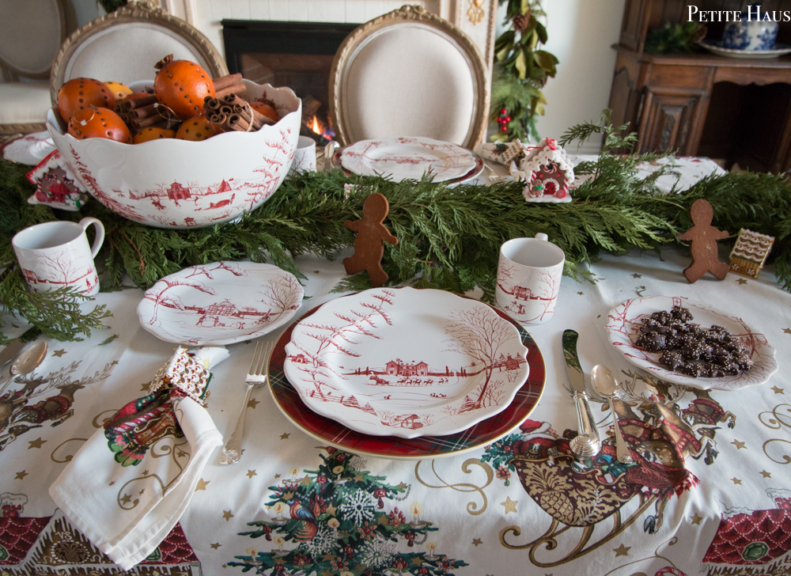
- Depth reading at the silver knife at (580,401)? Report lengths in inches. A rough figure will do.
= 34
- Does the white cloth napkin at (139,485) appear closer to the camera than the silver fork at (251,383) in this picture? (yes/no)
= Yes.
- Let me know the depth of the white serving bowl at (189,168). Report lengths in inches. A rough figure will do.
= 40
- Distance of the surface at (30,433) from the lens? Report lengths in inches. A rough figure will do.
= 33
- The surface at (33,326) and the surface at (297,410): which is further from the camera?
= surface at (33,326)
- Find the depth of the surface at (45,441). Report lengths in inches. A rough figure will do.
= 33
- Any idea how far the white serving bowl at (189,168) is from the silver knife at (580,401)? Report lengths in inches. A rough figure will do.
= 24
